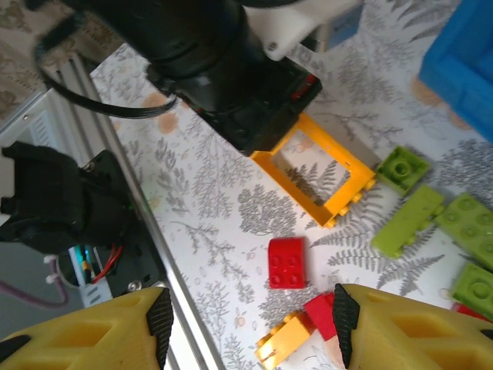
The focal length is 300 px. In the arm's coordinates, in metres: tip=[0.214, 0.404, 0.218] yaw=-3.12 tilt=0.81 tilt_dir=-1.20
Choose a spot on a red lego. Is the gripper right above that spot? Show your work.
Red lego: pixel (286, 253)
Going straight down, the gripper lands at: (327, 286)
Error right in the picture: about -0.031 m
Error up in the picture: about 0.030 m
Picture right, in the arm's axes = (cos(yaw), sin(yaw)) = (cos(-3.12), sin(-3.12)) = (-1.000, -0.022)
Picture up, in the arm's axes = (-sin(yaw), cos(yaw)) = (0.022, -1.000)
Move = error right * picture right + error up * picture up = -0.031 * (-1.000, -0.022) + 0.030 * (0.022, -1.000) = (0.032, -0.029) m
New position = tip + move = (0.214, 0.404) + (0.032, -0.029) = (0.246, 0.375) m
Distance to move = sqrt(0.032^2 + (-0.029)^2) = 0.043 m
Lined up (within 0.02 m)? 0.043 >= 0.02, so no
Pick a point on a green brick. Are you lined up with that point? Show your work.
Green brick: pixel (403, 169)
Going straight down, the gripper lands at: (327, 286)
Error right in the picture: about 0.077 m
Error up in the picture: about 0.096 m
Picture right, in the arm's axes = (cos(yaw), sin(yaw)) = (cos(-3.12), sin(-3.12)) = (-1.000, -0.022)
Picture up, in the arm's axes = (-sin(yaw), cos(yaw)) = (0.022, -1.000)
Move = error right * picture right + error up * picture up = 0.077 * (-1.000, -0.022) + 0.096 * (0.022, -1.000) = (-0.075, -0.098) m
New position = tip + move = (0.214, 0.404) + (-0.075, -0.098) = (0.139, 0.306) m
Distance to move = sqrt((-0.075)^2 + (-0.098)^2) = 0.123 m
Lined up (within 0.02 m)? 0.123 >= 0.02, so no
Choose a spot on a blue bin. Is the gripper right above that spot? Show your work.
Blue bin: pixel (456, 71)
Going straight down, the gripper lands at: (327, 286)
Error right in the picture: about 0.119 m
Error up in the picture: about 0.155 m
Picture right, in the arm's axes = (cos(yaw), sin(yaw)) = (cos(-3.12), sin(-3.12)) = (-1.000, -0.022)
Picture up, in the arm's axes = (-sin(yaw), cos(yaw)) = (0.022, -1.000)
Move = error right * picture right + error up * picture up = 0.119 * (-1.000, -0.022) + 0.155 * (0.022, -1.000) = (-0.116, -0.158) m
New position = tip + move = (0.214, 0.404) + (-0.116, -0.158) = (0.098, 0.246) m
Distance to move = sqrt((-0.116)^2 + (-0.158)^2) = 0.196 m
Lined up (within 0.02 m)? 0.196 >= 0.02, so no
